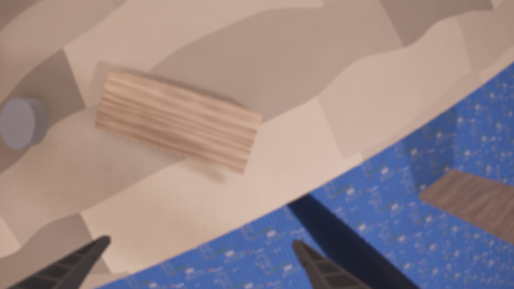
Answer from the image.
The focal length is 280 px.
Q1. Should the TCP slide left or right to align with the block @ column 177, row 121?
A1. left

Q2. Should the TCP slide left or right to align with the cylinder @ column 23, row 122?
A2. left

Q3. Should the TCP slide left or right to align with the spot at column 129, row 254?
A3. left

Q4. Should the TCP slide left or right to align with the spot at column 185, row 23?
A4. left

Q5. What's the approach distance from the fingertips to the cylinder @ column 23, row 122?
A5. ~1.3 inches

